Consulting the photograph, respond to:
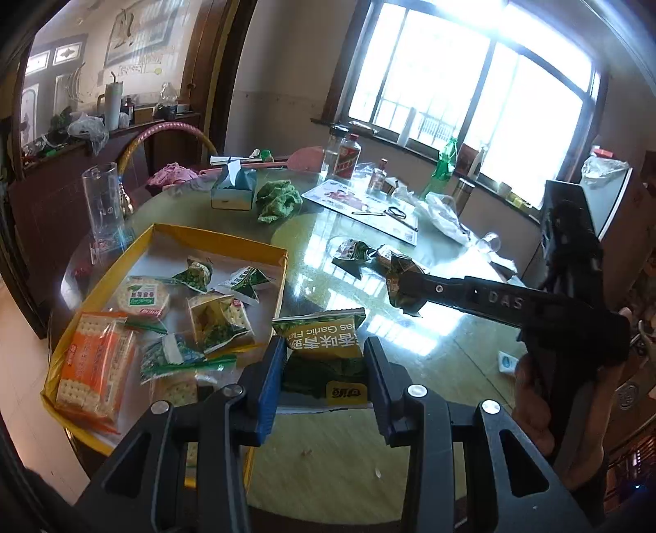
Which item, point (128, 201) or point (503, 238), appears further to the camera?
point (503, 238)

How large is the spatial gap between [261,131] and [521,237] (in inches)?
82.72

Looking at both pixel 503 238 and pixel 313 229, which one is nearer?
pixel 313 229

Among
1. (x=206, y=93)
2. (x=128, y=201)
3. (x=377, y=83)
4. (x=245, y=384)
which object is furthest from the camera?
(x=377, y=83)

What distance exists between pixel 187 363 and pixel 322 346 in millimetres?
150

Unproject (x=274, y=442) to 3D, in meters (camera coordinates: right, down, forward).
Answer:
(-0.054, 0.178, 0.227)

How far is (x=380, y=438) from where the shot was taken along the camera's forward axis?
0.256m

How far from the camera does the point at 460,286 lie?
0.137m

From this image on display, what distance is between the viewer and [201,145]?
1.388m

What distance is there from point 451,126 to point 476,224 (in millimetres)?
724

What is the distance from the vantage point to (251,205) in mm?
495

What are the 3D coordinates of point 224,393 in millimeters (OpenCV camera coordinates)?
(-34, 39, 74)

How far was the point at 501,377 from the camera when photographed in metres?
0.361

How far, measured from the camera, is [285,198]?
521 mm

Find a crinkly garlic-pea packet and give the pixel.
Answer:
(322, 336)

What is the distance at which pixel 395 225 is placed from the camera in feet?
2.135

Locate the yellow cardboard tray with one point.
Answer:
(103, 283)

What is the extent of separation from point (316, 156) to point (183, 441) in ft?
2.960

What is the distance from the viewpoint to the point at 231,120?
159.4 cm
